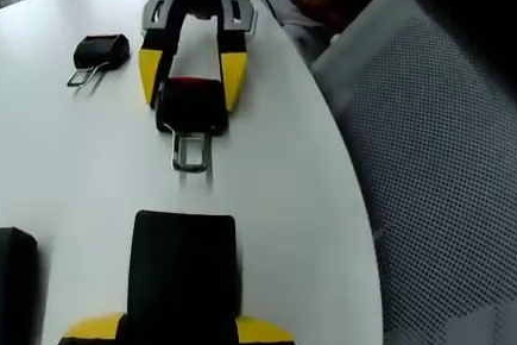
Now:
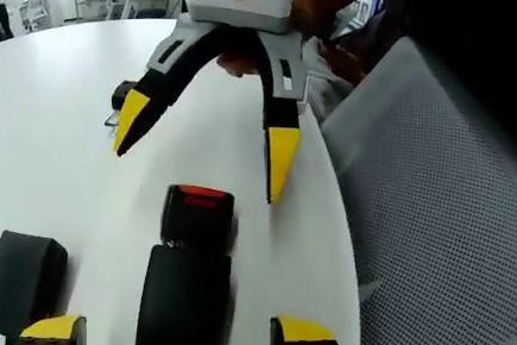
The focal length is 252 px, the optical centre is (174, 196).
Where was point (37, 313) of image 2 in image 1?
[12, 318]
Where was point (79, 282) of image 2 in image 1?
[53, 274]
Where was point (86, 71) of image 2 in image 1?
[45, 37]
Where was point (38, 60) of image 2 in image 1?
out of view
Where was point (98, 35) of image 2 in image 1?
[57, 1]
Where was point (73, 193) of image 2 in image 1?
[37, 167]
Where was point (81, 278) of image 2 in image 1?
[56, 269]
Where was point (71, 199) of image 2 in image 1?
[36, 174]
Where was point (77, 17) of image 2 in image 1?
out of view
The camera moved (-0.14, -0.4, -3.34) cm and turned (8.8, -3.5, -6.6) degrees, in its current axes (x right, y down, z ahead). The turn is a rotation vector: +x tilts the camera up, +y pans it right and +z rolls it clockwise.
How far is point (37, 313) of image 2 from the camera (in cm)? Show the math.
In image 1: (12, 318)
Lens distortion: too large to triangulate
Depth by eye: about 13.3 cm
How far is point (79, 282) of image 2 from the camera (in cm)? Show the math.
In image 1: (53, 274)
Lens distortion: too large to triangulate
Depth by eye: about 16.7 cm
